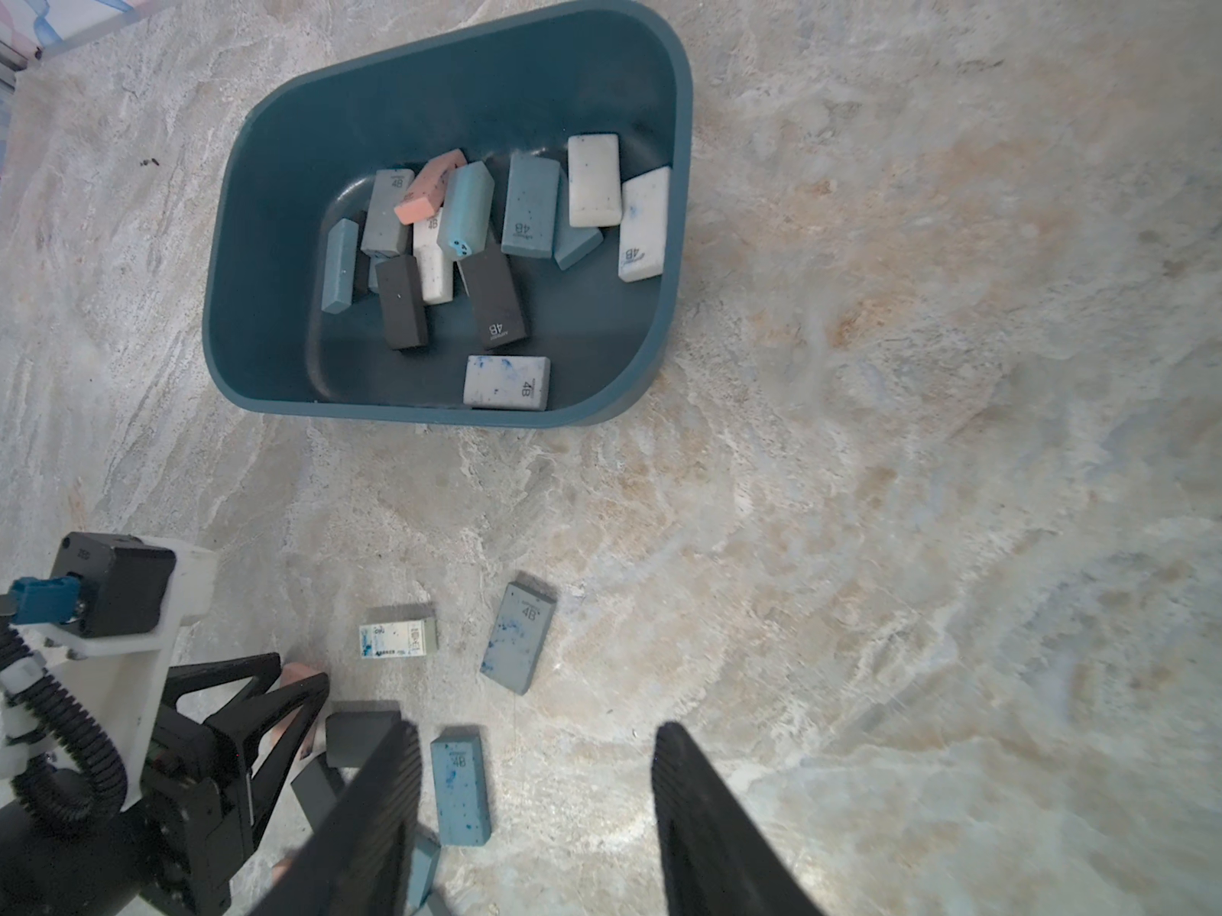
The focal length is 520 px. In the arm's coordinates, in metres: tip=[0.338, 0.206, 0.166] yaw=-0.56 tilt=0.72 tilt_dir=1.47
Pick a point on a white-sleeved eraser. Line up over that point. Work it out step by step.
White-sleeved eraser: pixel (596, 208)
Where the gripper would land: (664, 633)
Error right in the picture ≈ -0.021 m
Error up in the picture ≈ 0.184 m
Picture right, in the arm's axes = (cos(yaw), sin(yaw)) = (cos(-0.56), sin(-0.56)) = (0.847, -0.531)
Picture up, in the arm's axes = (-sin(yaw), cos(yaw)) = (0.531, 0.847)
Move = error right · picture right + error up · picture up = -0.021 · (0.847, -0.531) + 0.184 · (0.531, 0.847) = (0.080, 0.167) m
Goal = tip + move = (0.338, 0.206) + (0.080, 0.167) = (0.418, 0.373) m
Distance to move = √(0.080² + 0.167²) = 0.185 m
Lined up before moving (within 0.02 m)? 0.185 ≥ 0.02, so no
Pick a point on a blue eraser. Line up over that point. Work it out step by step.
Blue eraser: pixel (463, 813)
Where the gripper would land: (664, 633)
Error right in the picture ≈ -0.097 m
Error up in the picture ≈ -0.082 m
Picture right, in the arm's axes = (cos(yaw), sin(yaw)) = (cos(-0.56), sin(-0.56)) = (0.847, -0.531)
Picture up, in the arm's axes = (-sin(yaw), cos(yaw)) = (0.531, 0.847)
Move = error right · picture right + error up · picture up = -0.097 · (0.847, -0.531) + (-0.082) · (0.531, 0.847) = (-0.126, -0.018) m
Goal = tip + move = (0.338, 0.206) + (-0.126, -0.018) = (0.212, 0.188) m
Distance to move = √((-0.126)² + (-0.018)²) = 0.127 m
Lined up before moving (within 0.02 m)? 0.127 ≥ 0.02, so no
